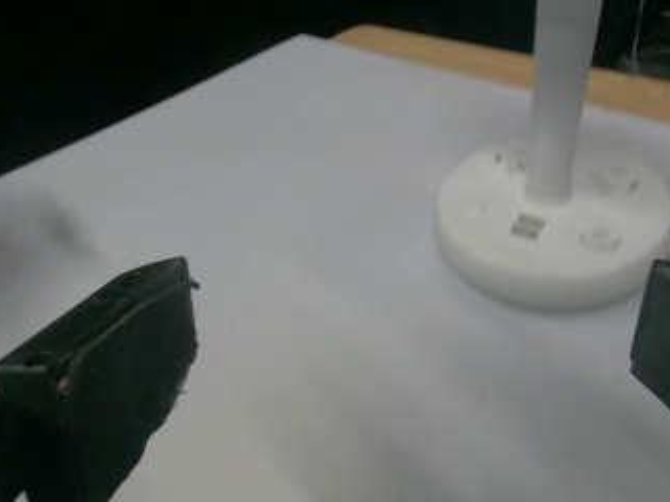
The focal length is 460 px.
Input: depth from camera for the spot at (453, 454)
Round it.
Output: Around 18 centimeters.
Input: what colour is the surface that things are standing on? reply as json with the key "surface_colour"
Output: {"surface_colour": "white"}
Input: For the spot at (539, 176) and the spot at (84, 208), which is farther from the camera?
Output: The spot at (84, 208).
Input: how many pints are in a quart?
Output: two pints
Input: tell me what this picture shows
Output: a white object with a round base and an upright stem stands on a white surface, with two dark gripper fingers in the foreground.
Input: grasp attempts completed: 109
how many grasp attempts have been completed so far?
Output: 109 grasp attempts have been completed.
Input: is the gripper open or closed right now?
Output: the gripper is open, with its two fingers well apart.
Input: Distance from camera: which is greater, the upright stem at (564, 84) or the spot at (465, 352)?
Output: It would be the spot at (465, 352).
